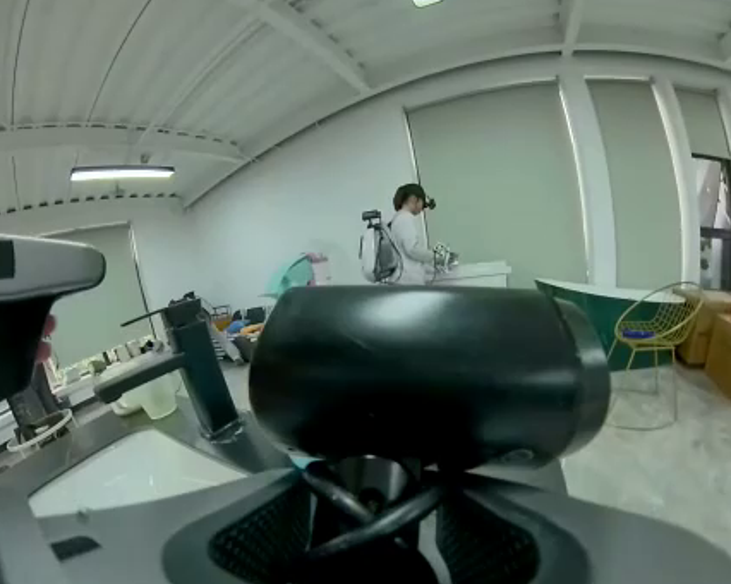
Query: Let me know the depth of the spot at (551,222). I need it in cm.
Result: 204 cm.
Query: How far is the spot at (244,157) away from the spot at (572,225), in cm?
Result: 378 cm.
Query: At what distance from the camera does the spot at (271,248) appear, in cm?
Result: 346 cm.
Query: Which object, the spot at (244,157) or the spot at (326,110), has more distance to the camera?
Result: The spot at (244,157).
